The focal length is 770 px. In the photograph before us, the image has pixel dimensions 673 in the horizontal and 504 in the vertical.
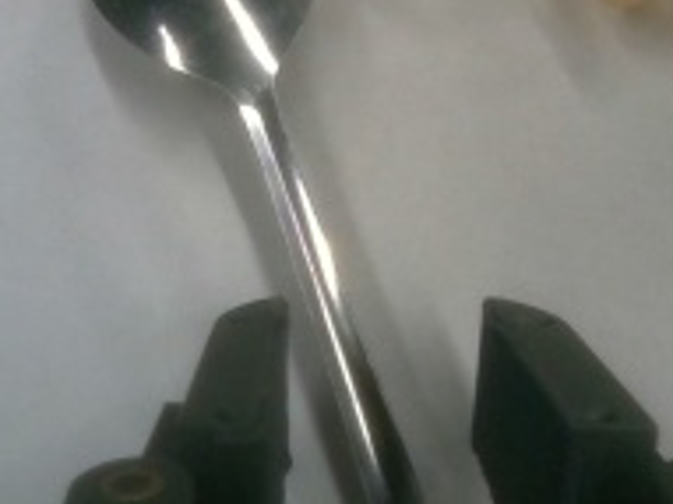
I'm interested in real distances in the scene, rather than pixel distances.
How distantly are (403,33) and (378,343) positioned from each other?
0.054 metres

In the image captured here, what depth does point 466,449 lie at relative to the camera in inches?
4.56

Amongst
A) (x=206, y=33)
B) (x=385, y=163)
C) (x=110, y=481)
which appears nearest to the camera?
(x=110, y=481)

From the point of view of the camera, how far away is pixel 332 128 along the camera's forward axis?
12.9cm

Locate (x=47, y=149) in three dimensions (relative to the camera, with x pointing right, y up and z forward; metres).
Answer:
(-0.048, 0.017, 0.127)

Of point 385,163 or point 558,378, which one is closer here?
point 558,378

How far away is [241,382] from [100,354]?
0.049m

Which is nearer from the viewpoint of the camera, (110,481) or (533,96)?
(110,481)

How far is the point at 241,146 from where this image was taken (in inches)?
5.04

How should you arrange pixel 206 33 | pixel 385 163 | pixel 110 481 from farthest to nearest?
1. pixel 385 163
2. pixel 206 33
3. pixel 110 481

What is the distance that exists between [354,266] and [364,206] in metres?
0.010

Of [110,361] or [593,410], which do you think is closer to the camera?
[593,410]

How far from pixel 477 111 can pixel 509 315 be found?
50 mm

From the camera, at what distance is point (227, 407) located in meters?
0.072

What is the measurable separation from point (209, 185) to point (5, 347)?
0.135 ft

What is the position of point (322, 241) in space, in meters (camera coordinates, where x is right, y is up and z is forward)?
(-0.002, 0.002, 0.123)

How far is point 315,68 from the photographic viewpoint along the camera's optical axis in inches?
5.20

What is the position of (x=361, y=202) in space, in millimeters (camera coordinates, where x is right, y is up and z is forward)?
(4, 8, 126)

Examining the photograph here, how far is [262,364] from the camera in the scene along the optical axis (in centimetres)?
8.1

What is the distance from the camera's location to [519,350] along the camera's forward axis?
8.4 centimetres

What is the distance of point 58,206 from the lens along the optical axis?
0.124 m

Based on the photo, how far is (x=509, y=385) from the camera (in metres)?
0.086

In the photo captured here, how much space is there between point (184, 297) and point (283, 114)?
0.114 feet
